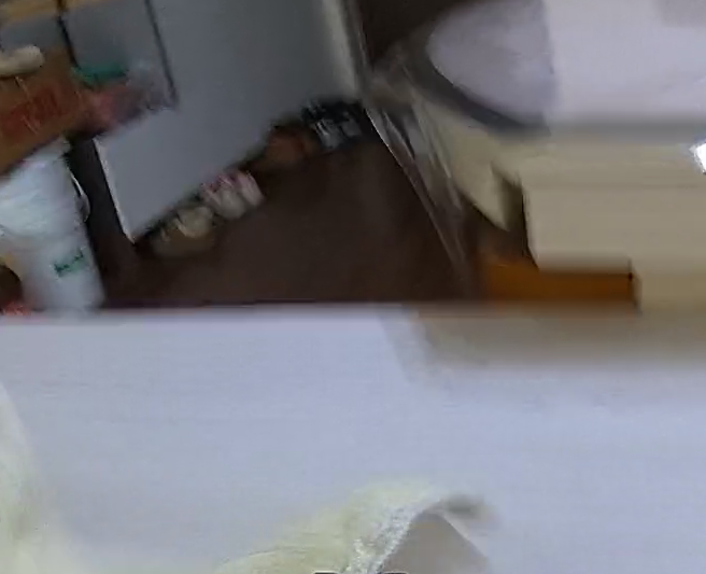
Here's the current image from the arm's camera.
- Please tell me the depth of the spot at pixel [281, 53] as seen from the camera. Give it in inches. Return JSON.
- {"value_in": 121.1}
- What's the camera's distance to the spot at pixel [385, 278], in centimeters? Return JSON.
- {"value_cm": 199.4}
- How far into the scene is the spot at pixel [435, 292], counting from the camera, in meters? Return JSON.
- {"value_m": 1.869}
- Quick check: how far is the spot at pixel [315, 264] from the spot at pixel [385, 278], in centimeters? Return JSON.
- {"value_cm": 24.2}
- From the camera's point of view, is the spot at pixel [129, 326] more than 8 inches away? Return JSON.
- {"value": true}
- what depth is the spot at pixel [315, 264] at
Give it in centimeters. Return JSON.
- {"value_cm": 215.1}
